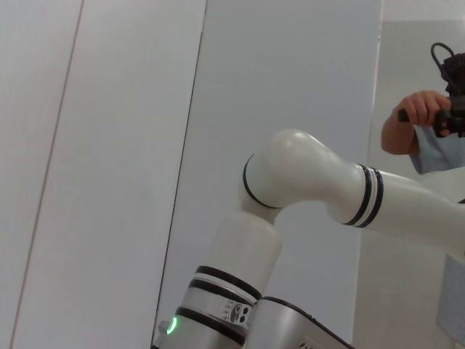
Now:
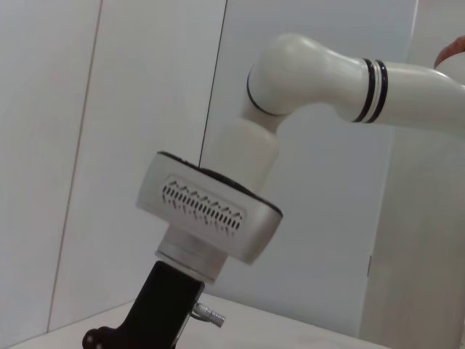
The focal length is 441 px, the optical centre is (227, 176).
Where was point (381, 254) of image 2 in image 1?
[360, 335]
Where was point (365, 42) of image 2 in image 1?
[327, 126]
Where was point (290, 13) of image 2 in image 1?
[254, 100]
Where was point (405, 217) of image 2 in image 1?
[381, 294]
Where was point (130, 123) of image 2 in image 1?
[92, 212]
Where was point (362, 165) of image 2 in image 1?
[334, 247]
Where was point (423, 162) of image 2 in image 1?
[393, 237]
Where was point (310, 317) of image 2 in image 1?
out of view
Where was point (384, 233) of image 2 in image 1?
[362, 313]
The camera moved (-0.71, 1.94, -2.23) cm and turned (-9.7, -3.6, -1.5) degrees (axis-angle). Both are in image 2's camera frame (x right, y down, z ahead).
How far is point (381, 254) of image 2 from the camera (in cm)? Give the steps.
Match in image 1: (360, 335)
Lens distortion: small
Corrected for the turn = (360, 335) rotated by (9.7, 3.6, 1.5) degrees = (381, 261)
Parallax in y = 261 - 254 = 7 px, too small to triangulate
Depth ≈ 177.1 cm
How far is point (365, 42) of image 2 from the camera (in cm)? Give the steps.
Match in image 1: (327, 126)
Lens distortion: small
Corrected for the turn = (327, 126) rotated by (9.7, 3.6, 1.5) degrees = (363, 50)
Parallax in y = 50 - 42 = 8 px, too small to triangulate
Depth ≈ 90.8 cm
